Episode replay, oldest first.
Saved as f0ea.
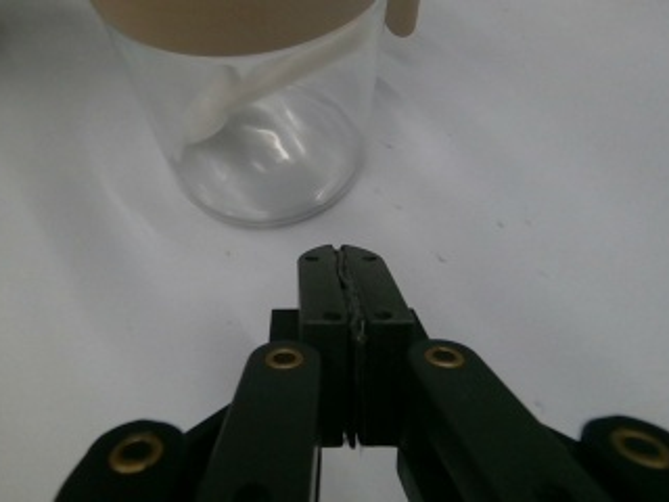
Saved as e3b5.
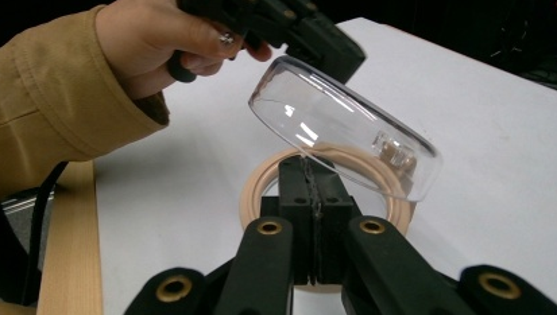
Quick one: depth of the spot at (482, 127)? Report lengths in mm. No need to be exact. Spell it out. Three hundred five millimetres.
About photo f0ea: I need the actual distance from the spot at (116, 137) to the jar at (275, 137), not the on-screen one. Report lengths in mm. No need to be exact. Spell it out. Sixty-seven millimetres.
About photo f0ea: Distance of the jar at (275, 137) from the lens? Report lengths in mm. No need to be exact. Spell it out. One hundred eighty-seven millimetres.
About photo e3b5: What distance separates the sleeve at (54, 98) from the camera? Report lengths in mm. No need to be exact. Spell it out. Two hundred ten millimetres.
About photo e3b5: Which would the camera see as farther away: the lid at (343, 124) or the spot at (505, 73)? The spot at (505, 73).
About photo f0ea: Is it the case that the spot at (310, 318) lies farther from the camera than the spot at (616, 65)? Nope.
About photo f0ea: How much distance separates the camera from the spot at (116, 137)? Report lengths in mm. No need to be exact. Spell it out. One hundred eighty-three millimetres.
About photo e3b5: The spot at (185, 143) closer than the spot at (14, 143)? Nope.
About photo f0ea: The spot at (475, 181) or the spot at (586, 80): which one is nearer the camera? The spot at (475, 181).
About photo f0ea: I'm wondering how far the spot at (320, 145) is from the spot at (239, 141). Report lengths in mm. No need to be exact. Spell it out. Thirty-four millimetres.
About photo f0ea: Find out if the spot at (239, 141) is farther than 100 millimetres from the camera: Yep.
